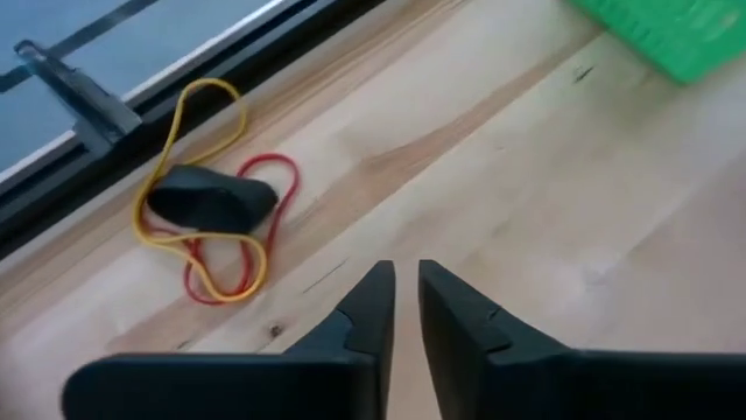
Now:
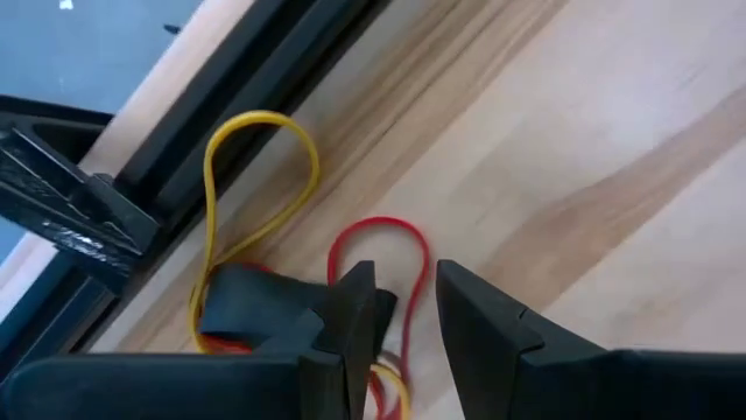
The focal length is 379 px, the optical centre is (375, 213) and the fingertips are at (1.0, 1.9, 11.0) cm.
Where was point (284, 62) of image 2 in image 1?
[239, 61]
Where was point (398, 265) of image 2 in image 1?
[279, 182]
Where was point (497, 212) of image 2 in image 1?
[341, 159]
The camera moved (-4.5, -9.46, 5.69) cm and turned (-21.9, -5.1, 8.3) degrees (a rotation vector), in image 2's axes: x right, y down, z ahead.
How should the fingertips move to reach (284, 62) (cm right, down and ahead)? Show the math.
Same point in image 1: (239, 61)
Lens distortion: small
Without the rotation = (239, 61) rotated by (21.9, 5.1, -8.3) degrees = (209, -112)
Disparity in y = -112 - 62 = -174 px
Pixels from centre = -112 - 213 = -325 px
Depth = (focal length × move down - pixels from centre × move ahead) / disparity = (379 × (-9.46) - (-325) × 5.69) / (-174) = (-3585.34 - (-1849.25)) / (-174) = -1736.09 / (-174) = 10.0 cm
Right of the camera = (x - centre x) × depth / focal length = (284 - 375) × 10.0 / 379 = -2.4 cm
Down from the camera = (y - centre y) × depth / focal length = (62 - 213) × 10.0 / 379 = -4.0 cm
Offset = (right, down, depth) - fingertips = (-2.4, -4.0, 10.0) - (1.0, 1.9, 11.0) = (-3.4, -5.9, -1.0) cm
Between the fingers? no
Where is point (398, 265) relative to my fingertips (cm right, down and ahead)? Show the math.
Same point in image 1: (279, 182)
Lens distortion: small
Without the rotation = (279, 182) rotated by (21.9, 5.1, -8.3) degrees = (291, 40)
Disparity in y = 40 - 265 = -225 px
Pixels from centre = 40 - 213 = -173 px
Depth = (focal length × move down - pixels from centre × move ahead) / disparity = (379 × (-9.46) - (-173) × 5.69) / (-225) = (-3585.34 - (-984.37)) / (-225) = -2600.97 / (-225) = 11.6 cm
Right of the camera = (x - centre x) × depth / focal length = (398 - 375) × 11.6 / 379 = 0.7 cm
Down from the camera = (y - centre y) × depth / focal length = (265 - 213) × 11.6 / 379 = 1.6 cm
Offset = (right, down, depth) - fingertips = (0.7, 1.6, 11.6) - (1.0, 1.9, 11.0) = (-0.3, -0.3, 0.6) cm
Between the fingers? maybe
